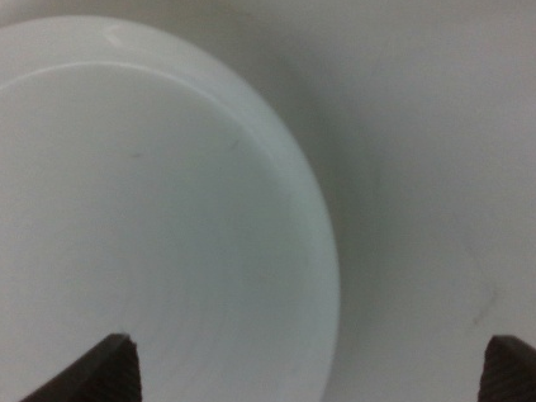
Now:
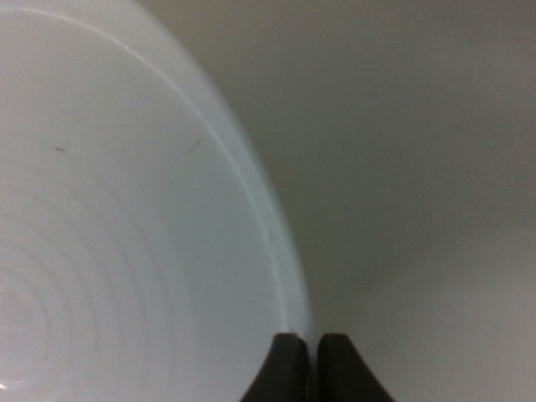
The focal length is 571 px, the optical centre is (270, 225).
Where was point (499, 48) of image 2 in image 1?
out of view
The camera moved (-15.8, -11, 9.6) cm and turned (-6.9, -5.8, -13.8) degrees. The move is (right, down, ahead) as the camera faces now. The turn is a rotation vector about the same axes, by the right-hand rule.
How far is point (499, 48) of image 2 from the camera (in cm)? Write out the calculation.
In image 1: out of view, so can't triangulate
Estimated depth: about 12.0 cm
